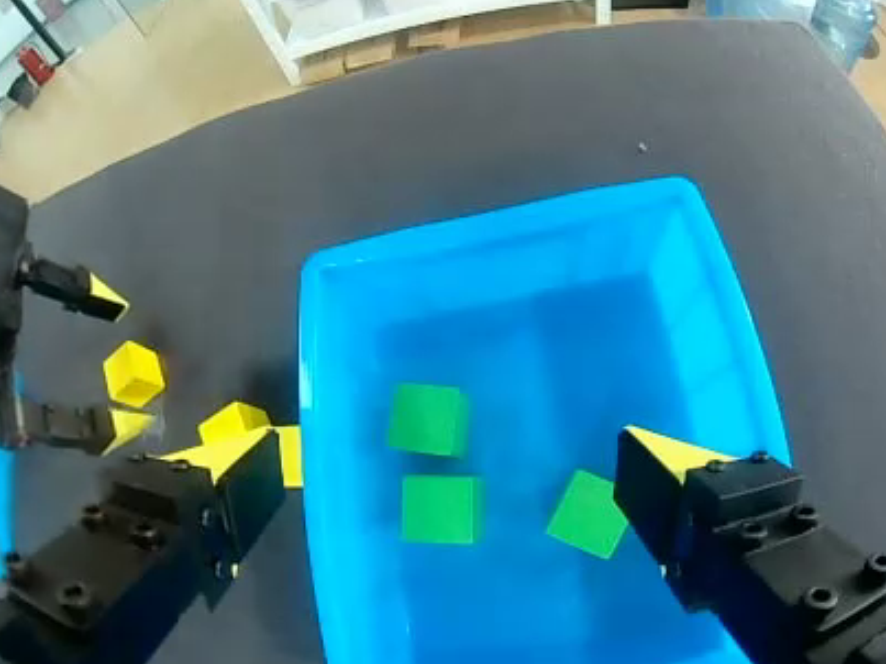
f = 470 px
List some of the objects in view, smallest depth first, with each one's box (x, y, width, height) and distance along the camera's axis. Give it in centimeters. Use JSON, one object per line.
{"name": "green cube", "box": [547, 471, 82, 87], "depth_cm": 15.8}
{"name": "green cube", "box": [400, 475, 84, 70], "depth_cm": 17.0}
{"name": "green cube", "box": [387, 383, 83, 74], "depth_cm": 19.0}
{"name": "yellow cube", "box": [198, 400, 72, 44], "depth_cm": 20.5}
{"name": "yellow cube", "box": [103, 341, 62, 68], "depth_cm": 23.6}

